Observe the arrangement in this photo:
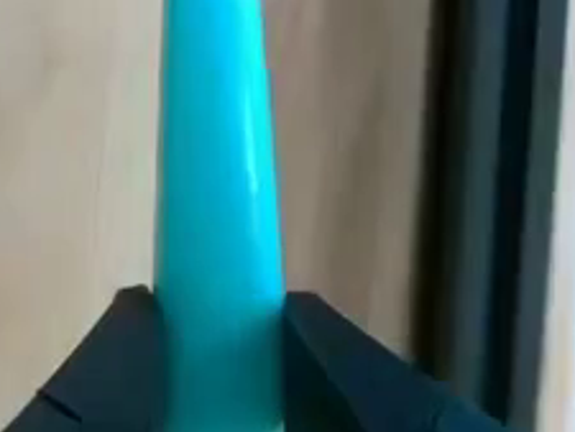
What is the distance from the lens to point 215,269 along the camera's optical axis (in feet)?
0.317

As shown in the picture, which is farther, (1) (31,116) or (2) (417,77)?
(2) (417,77)

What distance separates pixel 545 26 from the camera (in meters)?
0.170

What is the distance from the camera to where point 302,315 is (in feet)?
0.323

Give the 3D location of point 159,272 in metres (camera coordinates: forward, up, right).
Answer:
(0.099, -0.007, -0.015)

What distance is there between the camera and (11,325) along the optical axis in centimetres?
16.0

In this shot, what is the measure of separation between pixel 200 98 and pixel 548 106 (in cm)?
9.3

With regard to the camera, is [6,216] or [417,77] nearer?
[6,216]

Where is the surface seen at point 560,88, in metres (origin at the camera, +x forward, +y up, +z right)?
(0.170, 0.025, 0.052)

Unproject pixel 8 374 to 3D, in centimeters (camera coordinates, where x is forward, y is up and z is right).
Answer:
(16.0, -3.2, -5.5)

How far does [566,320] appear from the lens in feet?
0.569

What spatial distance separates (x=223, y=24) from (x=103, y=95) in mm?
68

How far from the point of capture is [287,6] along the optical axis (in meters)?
0.172

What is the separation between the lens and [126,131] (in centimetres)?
16.4

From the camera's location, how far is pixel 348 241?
0.583ft

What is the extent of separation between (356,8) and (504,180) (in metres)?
0.046

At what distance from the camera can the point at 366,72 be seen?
177 millimetres

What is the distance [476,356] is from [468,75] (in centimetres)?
5.5

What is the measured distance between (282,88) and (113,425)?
113 millimetres
